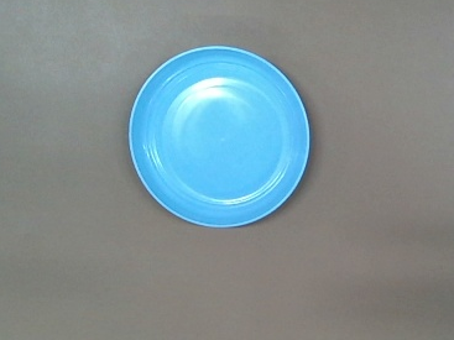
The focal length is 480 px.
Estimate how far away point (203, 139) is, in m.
0.541
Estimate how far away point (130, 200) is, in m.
0.561
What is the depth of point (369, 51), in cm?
53.3
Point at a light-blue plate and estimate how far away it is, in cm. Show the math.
Position in the image: (219, 126)
Endpoints: (218, 46), (218, 226)
Apparent size = 226 - 46 = 180 px
Actual size ≈ 20.0 cm
Distance from the camera = focal length * actual size / apparent size = 480 * 20.0 / 180 = 53.3 cm
